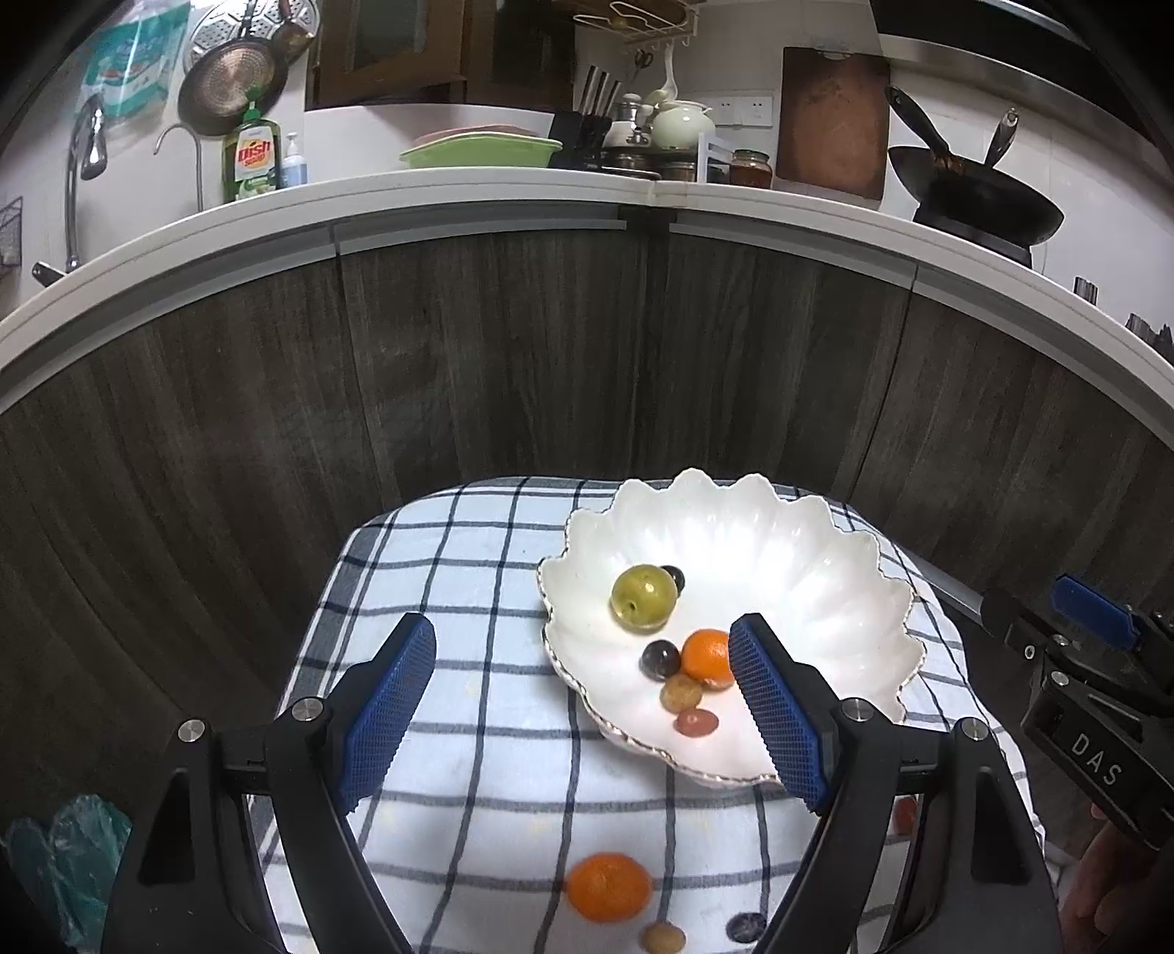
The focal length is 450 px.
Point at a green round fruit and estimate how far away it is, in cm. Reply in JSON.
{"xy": [644, 595], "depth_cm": 31.5}
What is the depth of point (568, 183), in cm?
43.6
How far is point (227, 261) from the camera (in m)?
0.259
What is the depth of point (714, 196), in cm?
46.2
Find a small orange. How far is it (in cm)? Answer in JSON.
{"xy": [706, 655], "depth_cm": 27.5}
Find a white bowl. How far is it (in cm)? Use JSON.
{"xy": [808, 558], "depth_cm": 36.5}
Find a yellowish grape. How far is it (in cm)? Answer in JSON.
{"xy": [679, 692], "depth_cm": 27.0}
